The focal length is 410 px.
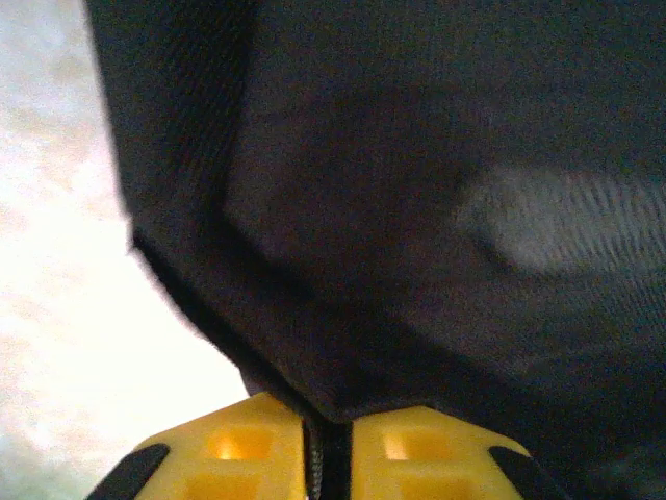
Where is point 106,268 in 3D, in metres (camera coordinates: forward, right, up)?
(0.174, -0.094, -0.006)

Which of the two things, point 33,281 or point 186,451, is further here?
point 33,281

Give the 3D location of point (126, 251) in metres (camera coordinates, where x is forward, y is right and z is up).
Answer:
(0.174, -0.085, 0.001)

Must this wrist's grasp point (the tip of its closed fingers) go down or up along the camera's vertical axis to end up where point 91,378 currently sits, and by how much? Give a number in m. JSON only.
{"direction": "down", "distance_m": 0.022}

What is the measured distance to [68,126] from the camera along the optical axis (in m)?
0.161

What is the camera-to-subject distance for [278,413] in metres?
0.076

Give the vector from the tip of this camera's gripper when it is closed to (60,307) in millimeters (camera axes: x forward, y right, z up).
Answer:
(81, -115, 11)

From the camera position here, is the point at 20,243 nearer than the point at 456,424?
No

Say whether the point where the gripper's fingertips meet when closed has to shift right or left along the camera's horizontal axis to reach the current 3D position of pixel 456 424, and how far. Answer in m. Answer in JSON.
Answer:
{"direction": "right", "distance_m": 0.022}

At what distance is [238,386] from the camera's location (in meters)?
0.193

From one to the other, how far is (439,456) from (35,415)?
19.1 centimetres

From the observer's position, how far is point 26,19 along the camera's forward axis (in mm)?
152

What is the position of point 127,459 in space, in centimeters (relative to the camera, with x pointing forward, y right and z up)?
(6.1, -3.0, -3.1)

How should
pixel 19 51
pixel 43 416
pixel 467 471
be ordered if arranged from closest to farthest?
1. pixel 467 471
2. pixel 19 51
3. pixel 43 416

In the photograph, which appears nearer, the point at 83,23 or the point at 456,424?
the point at 456,424

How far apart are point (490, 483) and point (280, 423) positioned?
0.035 metres

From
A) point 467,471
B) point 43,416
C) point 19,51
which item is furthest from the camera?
point 43,416

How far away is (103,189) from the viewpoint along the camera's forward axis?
0.168 meters

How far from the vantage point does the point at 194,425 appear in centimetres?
7.0

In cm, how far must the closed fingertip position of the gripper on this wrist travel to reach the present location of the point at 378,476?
3.6

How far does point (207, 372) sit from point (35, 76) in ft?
0.460

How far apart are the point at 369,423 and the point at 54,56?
17.6cm

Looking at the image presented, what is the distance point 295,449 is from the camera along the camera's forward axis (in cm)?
6.6

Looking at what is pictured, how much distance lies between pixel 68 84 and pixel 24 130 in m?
0.025

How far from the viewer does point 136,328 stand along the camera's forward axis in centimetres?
18.1

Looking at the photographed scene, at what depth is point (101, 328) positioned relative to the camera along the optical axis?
17.9 cm

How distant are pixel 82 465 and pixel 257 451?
16.6 cm
